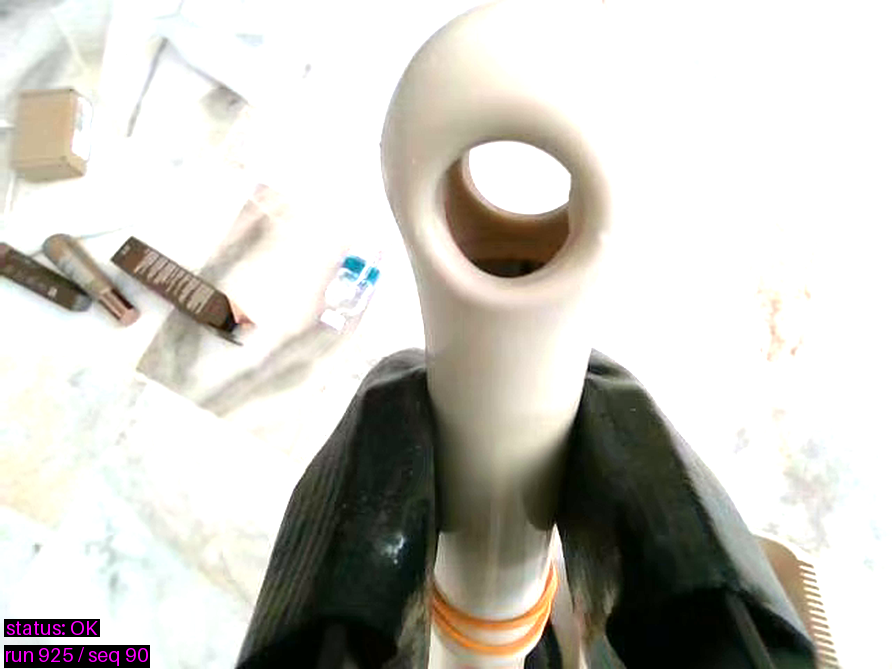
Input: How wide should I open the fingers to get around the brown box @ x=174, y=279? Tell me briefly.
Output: The width of the brown box @ x=174, y=279 is 4.7 cm.
